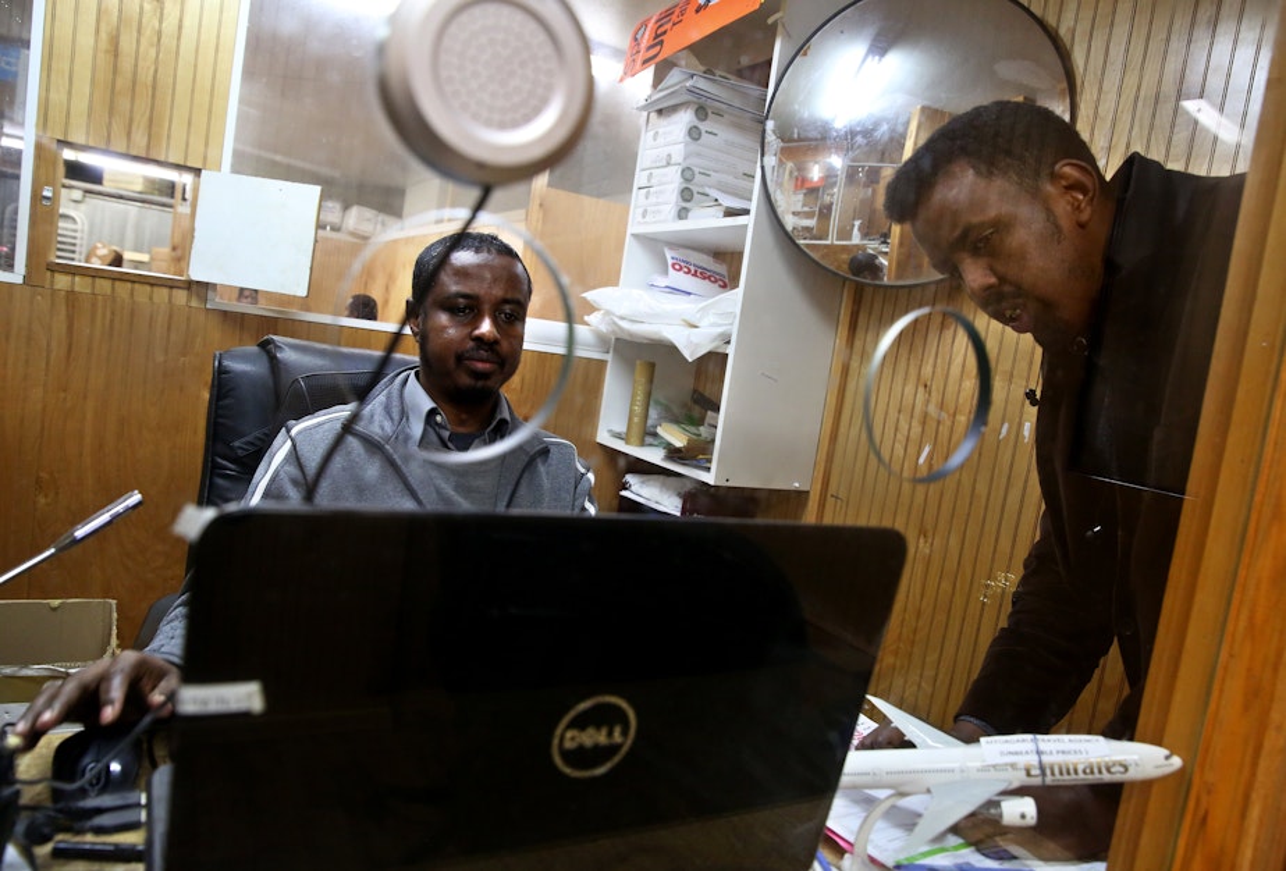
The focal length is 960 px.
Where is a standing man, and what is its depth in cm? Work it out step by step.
Position in the image: (1093, 397)
Edges: (1054, 113), (1093, 853)
Apparent size = sqrt((1093 - 1054)^2 + (853 - 113)^2) = 741 px
True size ≈ 84.3 cm
Depth = focal length * true size / apparent size = 960 * 84.3 / 741 = 109.2 cm
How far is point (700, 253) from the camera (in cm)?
107.4
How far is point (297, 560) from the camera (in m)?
0.591
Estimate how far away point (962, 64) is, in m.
1.159
